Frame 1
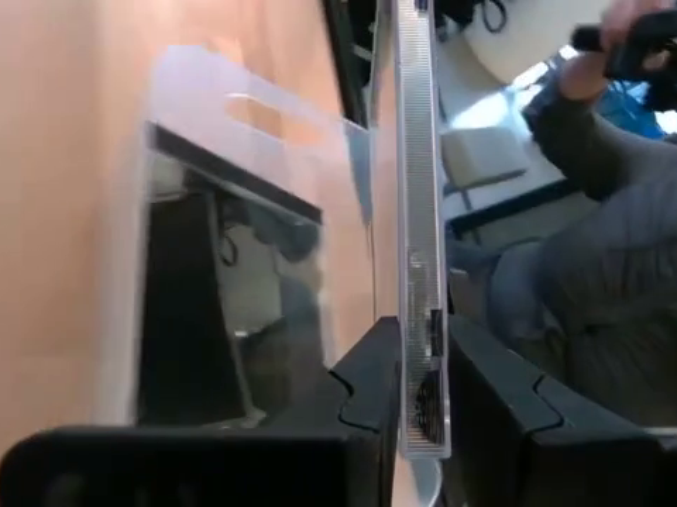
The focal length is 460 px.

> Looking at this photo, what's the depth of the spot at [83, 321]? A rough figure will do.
210mm.
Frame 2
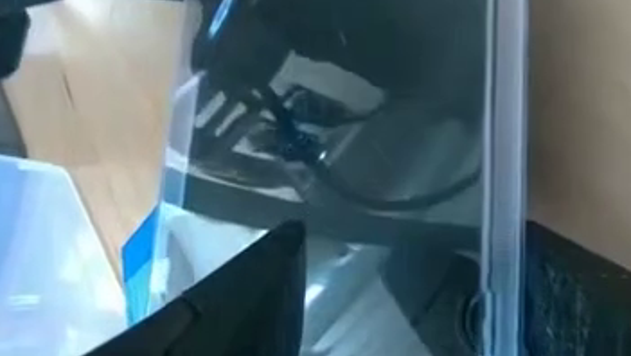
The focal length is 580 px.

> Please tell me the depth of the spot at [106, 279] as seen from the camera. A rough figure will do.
272mm.
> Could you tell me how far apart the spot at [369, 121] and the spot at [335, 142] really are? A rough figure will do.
11mm.
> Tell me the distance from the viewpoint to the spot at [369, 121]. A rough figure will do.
130mm.
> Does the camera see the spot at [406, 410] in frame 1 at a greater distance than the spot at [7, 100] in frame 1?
No.
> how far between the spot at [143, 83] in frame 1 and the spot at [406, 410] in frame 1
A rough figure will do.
260mm.
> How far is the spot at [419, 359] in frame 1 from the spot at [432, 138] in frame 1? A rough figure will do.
48mm.
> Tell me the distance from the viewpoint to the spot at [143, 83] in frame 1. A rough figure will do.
273mm.
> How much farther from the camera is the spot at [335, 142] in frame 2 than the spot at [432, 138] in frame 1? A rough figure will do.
36mm.
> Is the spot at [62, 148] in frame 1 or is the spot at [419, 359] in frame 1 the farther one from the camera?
The spot at [62, 148] in frame 1.
